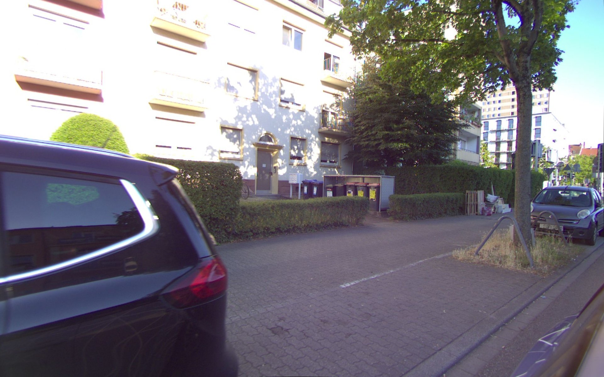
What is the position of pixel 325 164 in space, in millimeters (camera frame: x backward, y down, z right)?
(-18891, -1219, 1653)

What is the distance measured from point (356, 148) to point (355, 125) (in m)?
1.41

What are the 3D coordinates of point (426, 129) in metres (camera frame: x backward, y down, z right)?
(-16.91, -2.86, 6.97)

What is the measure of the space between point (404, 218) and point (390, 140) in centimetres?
608

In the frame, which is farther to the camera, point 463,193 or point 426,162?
point 426,162

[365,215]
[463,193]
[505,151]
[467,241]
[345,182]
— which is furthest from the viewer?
[505,151]

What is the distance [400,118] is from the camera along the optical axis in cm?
1664

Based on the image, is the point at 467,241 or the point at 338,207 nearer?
the point at 467,241

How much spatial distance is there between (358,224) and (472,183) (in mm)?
8652

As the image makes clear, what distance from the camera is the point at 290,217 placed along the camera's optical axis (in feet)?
26.6

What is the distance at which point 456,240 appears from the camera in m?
7.77

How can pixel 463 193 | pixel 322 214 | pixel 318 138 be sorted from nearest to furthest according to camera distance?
pixel 322 214, pixel 463 193, pixel 318 138

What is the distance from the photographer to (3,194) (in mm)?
1096

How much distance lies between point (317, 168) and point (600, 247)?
12.8m

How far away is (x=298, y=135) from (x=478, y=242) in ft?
38.0

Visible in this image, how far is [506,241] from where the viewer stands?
6.97 m

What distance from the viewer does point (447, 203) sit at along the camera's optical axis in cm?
1337

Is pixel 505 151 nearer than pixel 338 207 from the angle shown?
No

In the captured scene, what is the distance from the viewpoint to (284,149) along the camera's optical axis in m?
16.9

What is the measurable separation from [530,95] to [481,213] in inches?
376

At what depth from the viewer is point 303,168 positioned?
17.9 m

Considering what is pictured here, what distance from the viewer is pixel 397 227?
9519mm

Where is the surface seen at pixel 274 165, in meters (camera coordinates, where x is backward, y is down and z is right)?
(-16.84, -1.00, -1.26)
